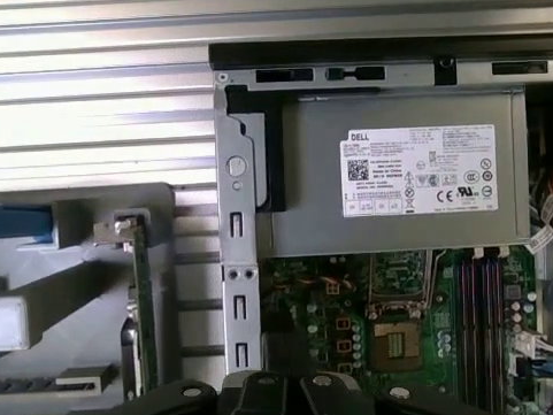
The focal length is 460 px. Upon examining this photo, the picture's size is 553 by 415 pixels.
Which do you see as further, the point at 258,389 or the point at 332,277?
the point at 332,277

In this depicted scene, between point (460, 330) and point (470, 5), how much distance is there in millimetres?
265

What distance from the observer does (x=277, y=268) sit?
0.364 m

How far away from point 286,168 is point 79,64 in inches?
9.49

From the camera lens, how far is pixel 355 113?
0.732ft

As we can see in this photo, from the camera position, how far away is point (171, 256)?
372 millimetres

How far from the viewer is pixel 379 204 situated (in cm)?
22.5

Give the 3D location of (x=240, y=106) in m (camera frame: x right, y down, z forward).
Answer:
(-0.016, -0.046, 0.207)

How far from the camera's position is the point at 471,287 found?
372 millimetres

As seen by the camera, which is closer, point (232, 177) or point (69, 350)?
point (232, 177)

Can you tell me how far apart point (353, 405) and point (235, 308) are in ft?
0.356

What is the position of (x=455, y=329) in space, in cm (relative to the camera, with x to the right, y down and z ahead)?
(14.6, 9.9, 37.6)

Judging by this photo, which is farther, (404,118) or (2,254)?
(2,254)

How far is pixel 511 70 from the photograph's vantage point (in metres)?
0.219

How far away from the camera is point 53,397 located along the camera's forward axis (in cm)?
36.0

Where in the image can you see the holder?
(45, 270)

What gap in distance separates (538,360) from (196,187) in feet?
0.997

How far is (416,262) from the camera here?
370mm
